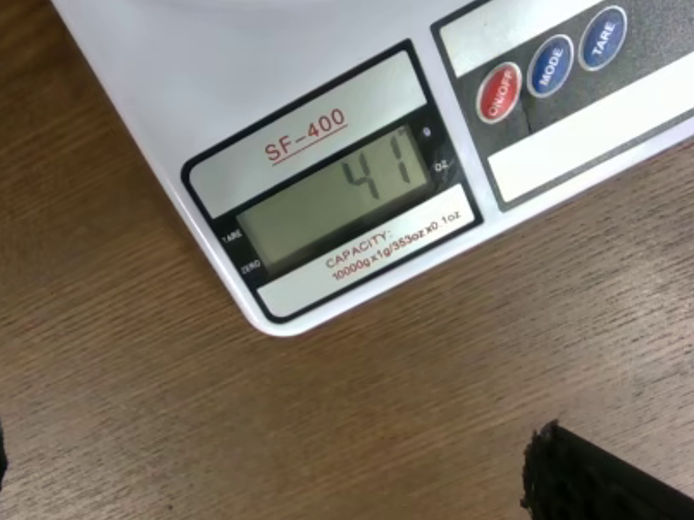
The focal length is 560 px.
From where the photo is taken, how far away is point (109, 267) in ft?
0.558

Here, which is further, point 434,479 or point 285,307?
point 434,479

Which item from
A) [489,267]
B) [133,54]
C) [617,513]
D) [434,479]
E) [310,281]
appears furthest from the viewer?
[434,479]

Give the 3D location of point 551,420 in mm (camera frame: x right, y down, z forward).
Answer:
(71, 57, 208)

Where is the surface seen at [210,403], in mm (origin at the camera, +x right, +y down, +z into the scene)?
(-47, 49, 189)

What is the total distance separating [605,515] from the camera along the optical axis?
0.083m

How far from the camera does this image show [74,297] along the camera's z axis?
17.1 cm

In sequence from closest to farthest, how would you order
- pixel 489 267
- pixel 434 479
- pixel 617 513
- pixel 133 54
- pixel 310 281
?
pixel 617 513, pixel 133 54, pixel 310 281, pixel 489 267, pixel 434 479

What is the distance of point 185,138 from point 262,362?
0.268 feet

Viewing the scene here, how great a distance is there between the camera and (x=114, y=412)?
185mm

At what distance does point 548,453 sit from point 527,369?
0.348ft

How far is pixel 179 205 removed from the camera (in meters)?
0.147

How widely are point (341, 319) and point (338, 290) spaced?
0.023 m

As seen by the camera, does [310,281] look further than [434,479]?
No

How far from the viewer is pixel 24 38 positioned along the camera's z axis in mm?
148

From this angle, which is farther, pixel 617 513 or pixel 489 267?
pixel 489 267

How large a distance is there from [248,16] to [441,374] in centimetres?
13.0

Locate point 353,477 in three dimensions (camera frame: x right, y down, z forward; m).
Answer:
(0.002, 0.079, 0.205)

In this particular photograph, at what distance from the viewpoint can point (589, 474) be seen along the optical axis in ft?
0.283

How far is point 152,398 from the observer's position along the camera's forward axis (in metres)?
0.185

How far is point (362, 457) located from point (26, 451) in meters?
0.119

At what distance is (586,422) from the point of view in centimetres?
21.1

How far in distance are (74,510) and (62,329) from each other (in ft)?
0.237
